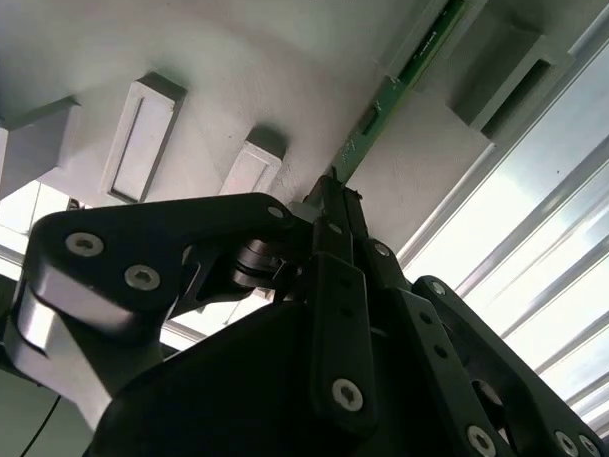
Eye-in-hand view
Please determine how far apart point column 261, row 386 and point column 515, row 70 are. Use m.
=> 0.125 meters
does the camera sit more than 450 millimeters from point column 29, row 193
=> Nope
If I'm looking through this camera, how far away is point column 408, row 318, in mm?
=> 92 millimeters
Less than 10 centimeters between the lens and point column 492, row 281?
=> Nope
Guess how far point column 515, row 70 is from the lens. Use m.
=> 0.127 meters
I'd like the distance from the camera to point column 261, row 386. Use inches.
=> 2.7 inches
